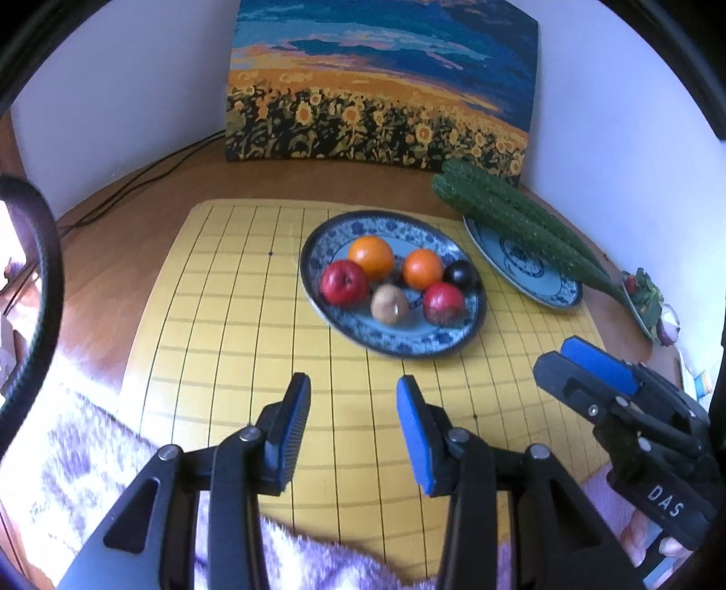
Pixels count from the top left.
(1) How far is point [183, 181] from me, looking through this camera?
Solution: 271 mm
(2) What's the length of the vector from point [498, 455] to point [183, 181]?
Solution: 383 mm
(3) In this picture, how far from the camera is point [498, 455]?
Solution: 68 mm
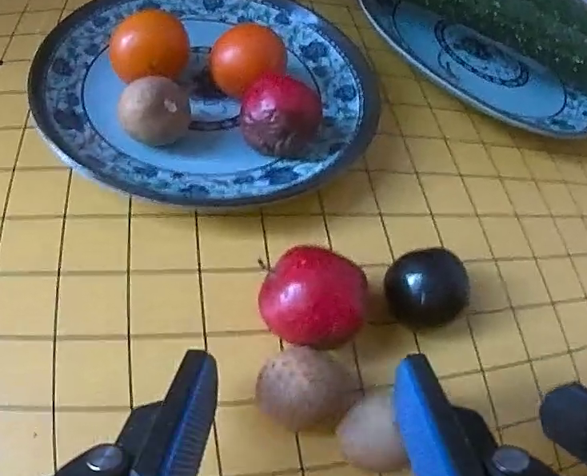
(4) How far is point [334, 57] from me, looking through this camera?
Solution: 223 mm
(5) What's the length of the vector from point [227, 236] to point [229, 367]?
Solution: 47 mm
(6) In this picture, how far from the camera is point [111, 280]?
Solution: 149 mm
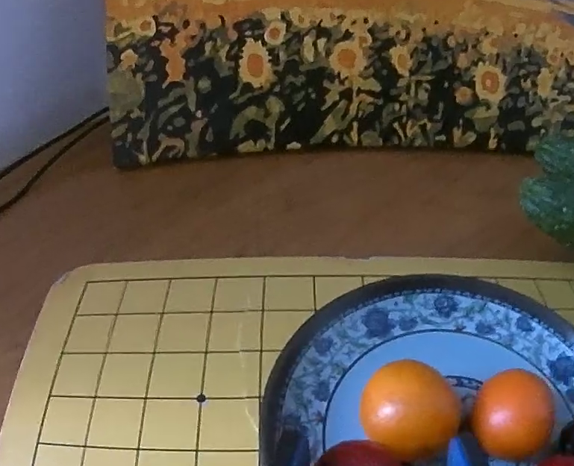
(7) How far is point [72, 292] from me, looking through this camera?
Solution: 218 mm
(8) What's the length of the vector from point [519, 101] to point [169, 276]?
Solution: 286 mm
(9) In this picture, how far from the camera is point [519, 101]?
Solution: 318 mm
